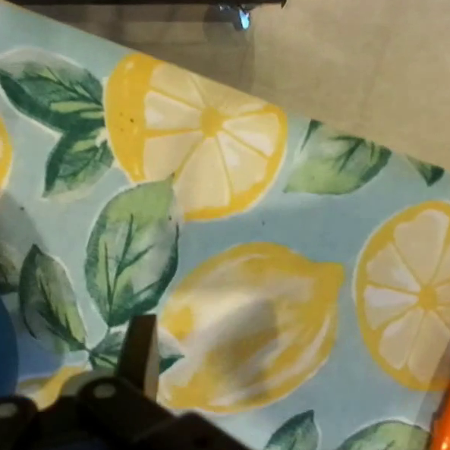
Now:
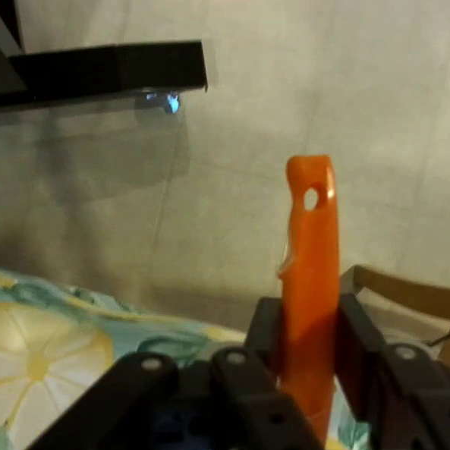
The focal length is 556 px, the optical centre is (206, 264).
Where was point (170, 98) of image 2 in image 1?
[241, 13]
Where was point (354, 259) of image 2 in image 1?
hidden
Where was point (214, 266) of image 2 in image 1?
hidden
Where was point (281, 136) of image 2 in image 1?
[349, 67]
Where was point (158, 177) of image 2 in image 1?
hidden
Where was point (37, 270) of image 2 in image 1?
hidden
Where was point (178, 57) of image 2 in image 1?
out of view
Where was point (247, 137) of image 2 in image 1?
[313, 64]
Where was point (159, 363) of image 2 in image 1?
on the gripper
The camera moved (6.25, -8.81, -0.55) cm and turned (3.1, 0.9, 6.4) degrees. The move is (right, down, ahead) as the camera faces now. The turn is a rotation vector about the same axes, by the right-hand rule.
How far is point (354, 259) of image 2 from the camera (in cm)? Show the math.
Same point in image 1: hidden, so can't triangulate
Estimated depth: about 103.7 cm
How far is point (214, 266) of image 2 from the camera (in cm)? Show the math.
Same point in image 1: hidden, so can't triangulate
Estimated depth: about 101.2 cm
